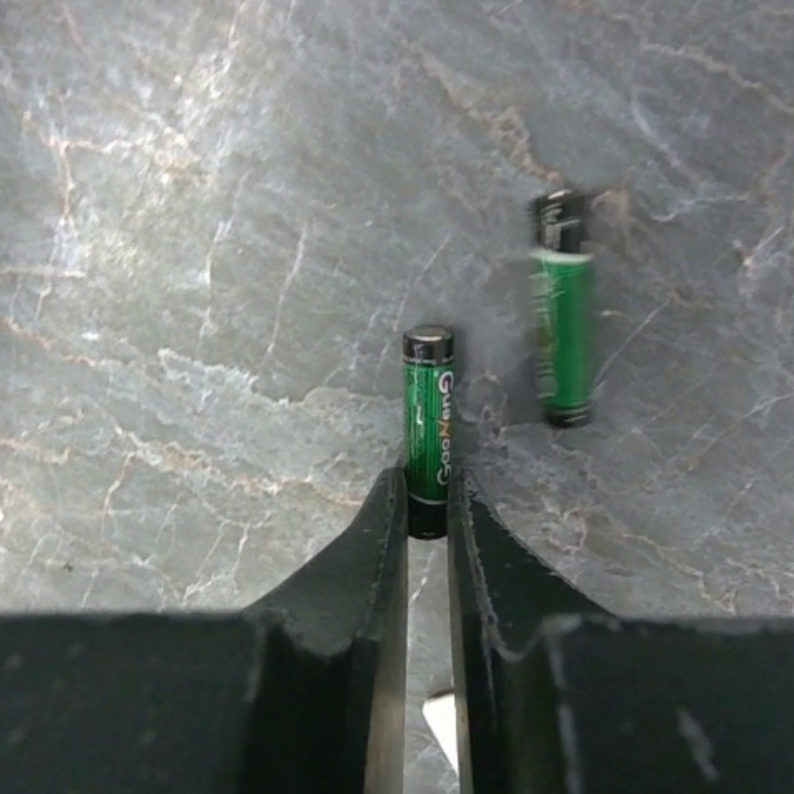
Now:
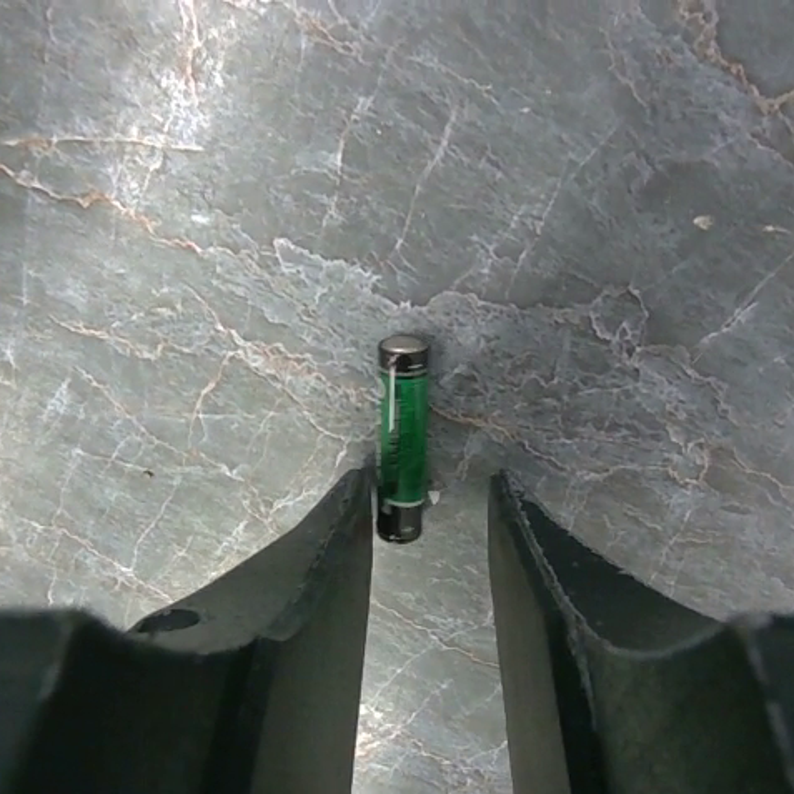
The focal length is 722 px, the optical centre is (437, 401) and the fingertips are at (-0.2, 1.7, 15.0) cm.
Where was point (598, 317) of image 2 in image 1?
[461, 402]
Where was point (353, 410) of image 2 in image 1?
[248, 499]
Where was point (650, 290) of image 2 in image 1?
[505, 375]
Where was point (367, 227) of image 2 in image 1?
[240, 334]
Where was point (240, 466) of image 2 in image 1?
[151, 557]
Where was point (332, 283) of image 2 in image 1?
[215, 386]
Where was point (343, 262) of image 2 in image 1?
[223, 366]
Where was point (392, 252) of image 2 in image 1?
[265, 355]
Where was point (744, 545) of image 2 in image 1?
[634, 604]
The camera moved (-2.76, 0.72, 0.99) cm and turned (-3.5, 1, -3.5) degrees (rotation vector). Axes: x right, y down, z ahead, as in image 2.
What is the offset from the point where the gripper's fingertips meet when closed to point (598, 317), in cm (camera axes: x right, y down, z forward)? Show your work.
Same point in image 1: (461, 402)
Lens distortion: small
With the camera's turn undone = (461, 402) rotated by (3.5, -1, 3.5) degrees = (450, 359)
Disparity in x = 450 - 598 = -148 px
Pixels from centre = 450 - 437 = 13 px
Depth = (focal length · move right - pixels from centre · move ahead) / disparity = (722 · (-2.76) - 13 · 0.99) / (-148) = (-1992.72 - 12.87) / (-148) = -2005.59 / (-148) = 13.6 cm
Right of the camera = (x - centre x) · depth / focal length = (598 - 437) · 13.6 / 722 = 3.0 cm
Down from the camera = (y - centre y) · depth / focal length = (317 - 401) · 13.6 / 722 = -1.6 cm
Offset = (right, down, depth) - fingertips = (3.0, -1.6, 13.6) - (-0.2, 1.7, 15.0) = (3.2, -3.3, -1.4) cm
Would closing now pinch that exact spot? no
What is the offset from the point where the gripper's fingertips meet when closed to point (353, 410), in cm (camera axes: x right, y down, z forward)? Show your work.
Same point in image 1: (248, 499)
Lens distortion: small
With the camera's turn undone = (248, 499) rotated by (3.5, -1, 3.5) degrees = (231, 443)
Disparity in x = 231 - 353 = -122 px
Pixels from centre = 231 - 437 = -206 px
Depth = (focal length · move right - pixels from centre · move ahead) / disparity = (722 · (-2.76) - (-206) · 0.99) / (-122) = (-1992.72 - (-203.94)) / (-122) = -1788.78 / (-122) = 14.7 cm
Right of the camera = (x - centre x) · depth / focal length = (353 - 437) · 14.7 / 722 = -1.7 cm
Down from the camera = (y - centre y) · depth / focal length = (410 - 401) · 14.7 / 722 = 0.2 cm
Offset = (right, down, depth) - fingertips = (-1.7, 0.2, 14.7) - (-0.2, 1.7, 15.0) = (-1.5, -1.5, -0.3) cm
Would closing now pinch that exact spot? maybe
